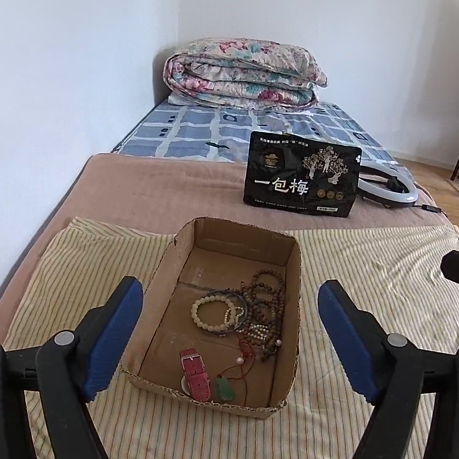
If the yellow striped cloth at <377, 267> slid sideways at a constant speed, which way, right or left, would get it out of the photo sooner?
A: right B: left
A
If the black printed bag at <302, 181> were knocked straight sideways toward the farther of the photo's left and right edges, which edge would it head for, right or left?
A: right B: left
B
